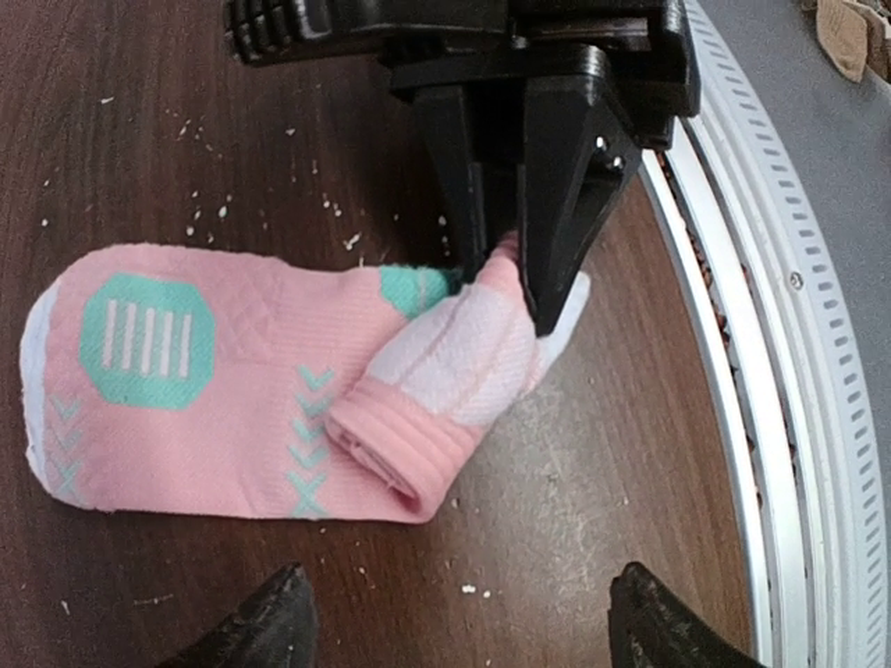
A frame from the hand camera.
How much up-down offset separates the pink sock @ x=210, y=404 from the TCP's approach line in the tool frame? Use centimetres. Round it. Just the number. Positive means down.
-1

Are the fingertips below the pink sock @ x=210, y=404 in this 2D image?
yes

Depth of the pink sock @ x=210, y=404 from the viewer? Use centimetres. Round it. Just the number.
15

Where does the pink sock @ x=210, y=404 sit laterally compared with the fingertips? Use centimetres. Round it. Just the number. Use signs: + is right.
-9

